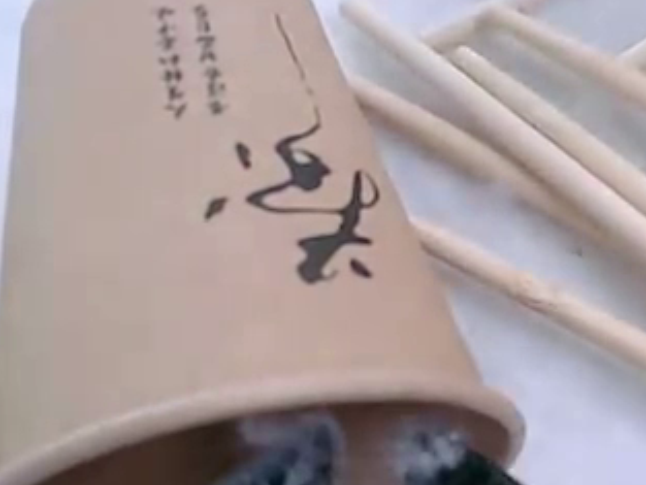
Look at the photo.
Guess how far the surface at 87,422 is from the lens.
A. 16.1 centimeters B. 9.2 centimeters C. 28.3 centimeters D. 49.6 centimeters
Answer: B
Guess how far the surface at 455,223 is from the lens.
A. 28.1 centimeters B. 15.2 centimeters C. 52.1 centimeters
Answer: B
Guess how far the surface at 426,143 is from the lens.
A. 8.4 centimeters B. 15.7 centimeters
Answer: B
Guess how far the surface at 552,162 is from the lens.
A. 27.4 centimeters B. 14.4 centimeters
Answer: B
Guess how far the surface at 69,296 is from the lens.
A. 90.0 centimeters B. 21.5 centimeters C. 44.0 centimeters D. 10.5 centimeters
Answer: D
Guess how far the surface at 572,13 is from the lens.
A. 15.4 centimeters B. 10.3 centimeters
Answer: A
